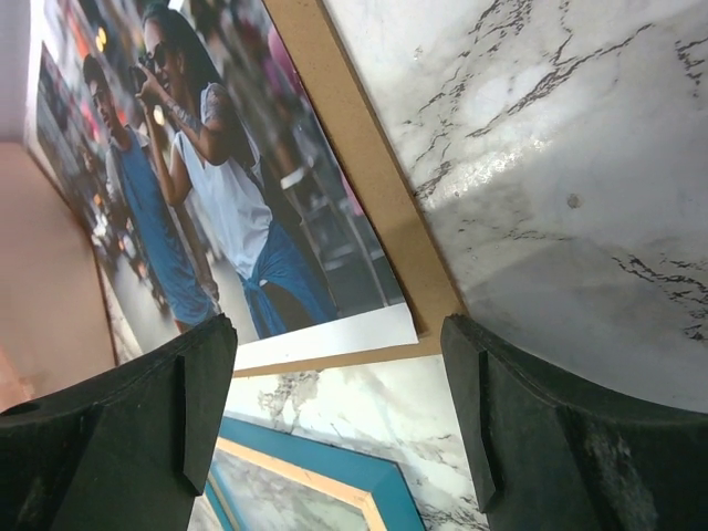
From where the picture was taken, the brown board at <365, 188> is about 159 mm away.
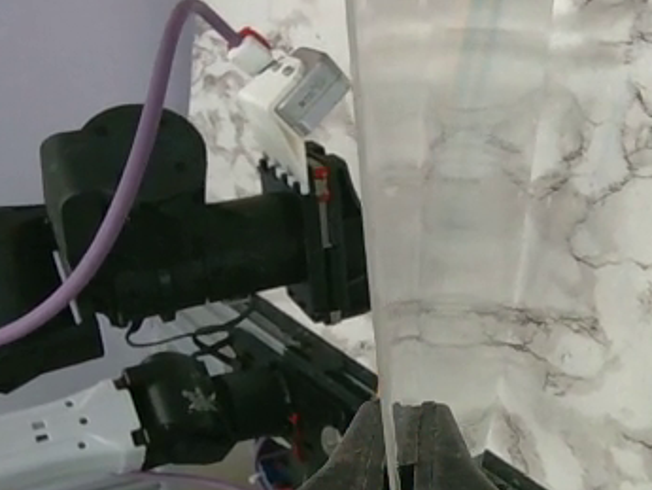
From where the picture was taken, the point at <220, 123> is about 762 mm away.
